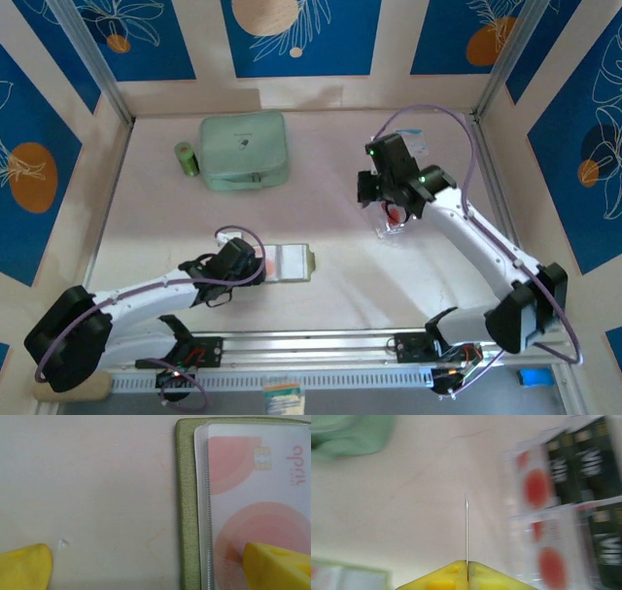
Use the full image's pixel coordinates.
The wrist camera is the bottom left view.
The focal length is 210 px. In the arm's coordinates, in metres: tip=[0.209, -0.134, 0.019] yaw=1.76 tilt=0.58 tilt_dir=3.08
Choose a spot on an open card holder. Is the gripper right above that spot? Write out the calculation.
Open card holder: at (187, 509)
Spot straight below the gripper: (144, 550)
Offset right in the image ≈ 0.021 m
Offset up in the image ≈ 0.019 m
Image right, in the arm's axes = (cos(yaw), sin(yaw)) = (cos(1.76), sin(1.76)) = (-0.188, 0.982)
Image up, in the arm's axes = (-sin(yaw), cos(yaw)) = (-0.982, -0.188)
Move = offset right × image right + offset up × image up = 0.021 × (-0.188, 0.982) + 0.019 × (-0.982, -0.188) = (-0.023, 0.017) m
Goal = tip + move = (0.209, -0.134) + (-0.023, 0.017) = (0.186, -0.117) m
Length of the move = √((-0.023)² + 0.017²) = 0.029 m
Lined up (within 0.02 m)? 0.029 ≥ 0.02, so no
